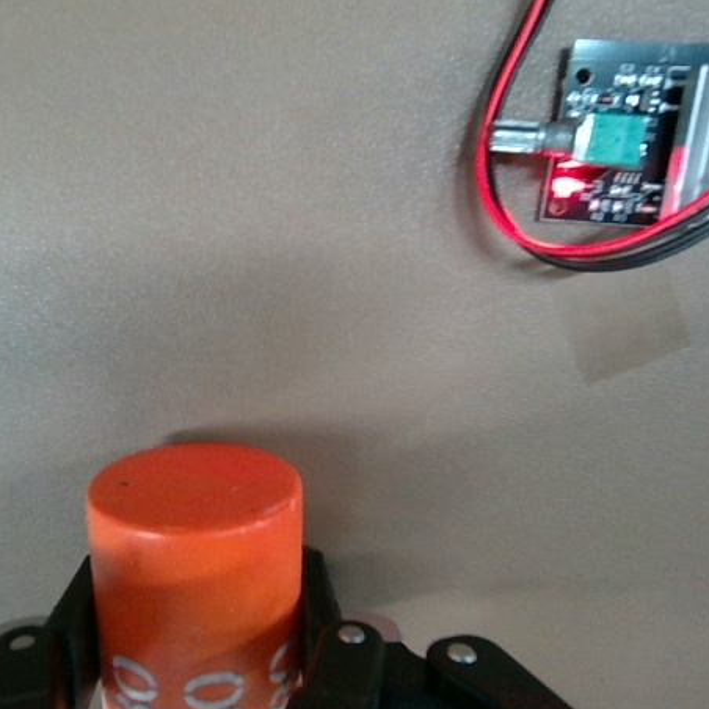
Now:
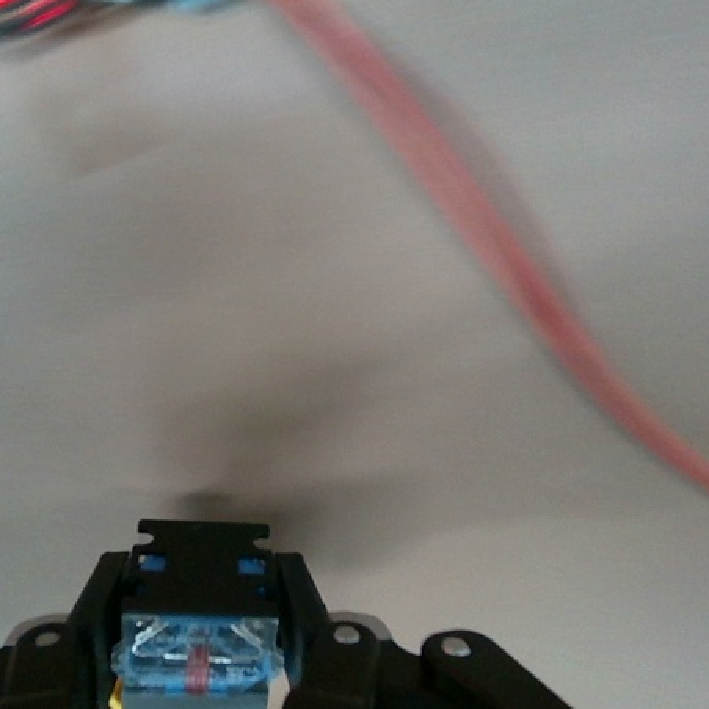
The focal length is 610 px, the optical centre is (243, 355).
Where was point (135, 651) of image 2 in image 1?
moved
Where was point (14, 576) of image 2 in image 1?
out of view
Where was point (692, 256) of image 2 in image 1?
out of view
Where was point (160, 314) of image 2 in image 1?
[643, 516]
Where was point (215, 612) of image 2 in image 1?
moved
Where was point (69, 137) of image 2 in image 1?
[580, 352]
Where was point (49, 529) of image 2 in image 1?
out of view
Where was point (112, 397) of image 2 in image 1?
[574, 600]
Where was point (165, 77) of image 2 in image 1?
[686, 298]
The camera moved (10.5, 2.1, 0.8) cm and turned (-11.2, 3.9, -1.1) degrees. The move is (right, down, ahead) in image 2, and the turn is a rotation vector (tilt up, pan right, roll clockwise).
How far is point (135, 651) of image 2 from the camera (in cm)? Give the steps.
Same point in image 1: it moved, so can't triangulate
Depth ≈ 12.6 cm
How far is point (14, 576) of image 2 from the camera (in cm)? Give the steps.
Same point in image 1: out of view, so can't triangulate
Depth ≈ 18.4 cm
